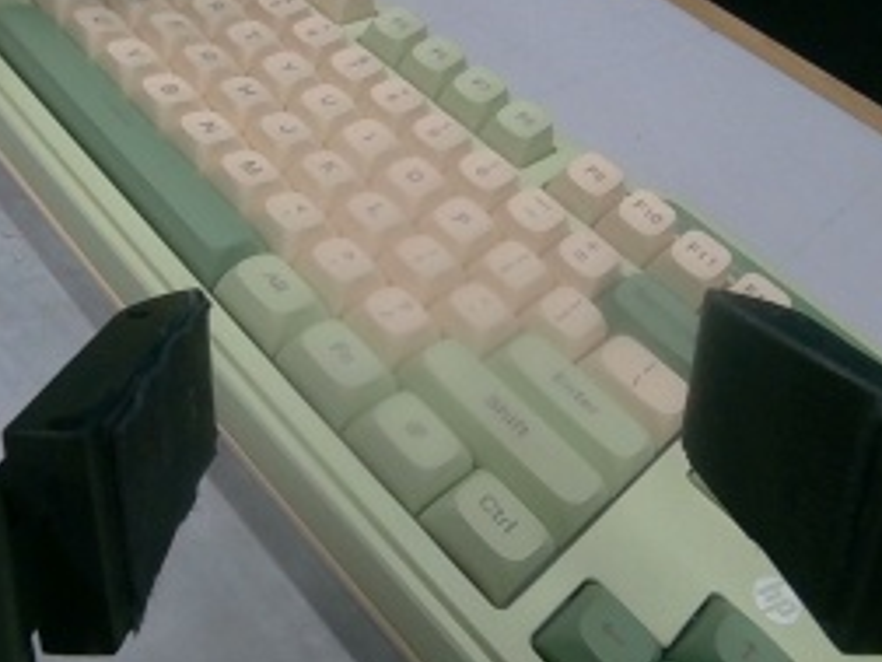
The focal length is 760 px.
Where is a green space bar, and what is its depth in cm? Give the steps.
Position in the image: (197, 222)
Endpoints: (94, 161), (142, 120)
Size in pixels = √((142 − 94)² + (161 − 120)²) = 63 px
True size ≈ 1.6 cm
Distance = focal length × true size / size in pixels = 760 × 1.6 / 63 = 19.3 cm
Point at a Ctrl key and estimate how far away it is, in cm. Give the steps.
Position in the image: (481, 523)
Endpoints: (448, 494), (530, 576)
Size in pixels = √((530 − 448)² + (576 − 494)²) = 116 px
True size ≈ 2.2 cm
Distance = focal length × true size / size in pixels = 760 × 2.2 / 116 = 14.4 cm
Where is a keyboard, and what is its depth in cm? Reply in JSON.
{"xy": [264, 145], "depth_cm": 20.9}
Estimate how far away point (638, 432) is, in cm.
16.9
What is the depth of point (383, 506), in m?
0.15
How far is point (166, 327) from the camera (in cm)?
8.7
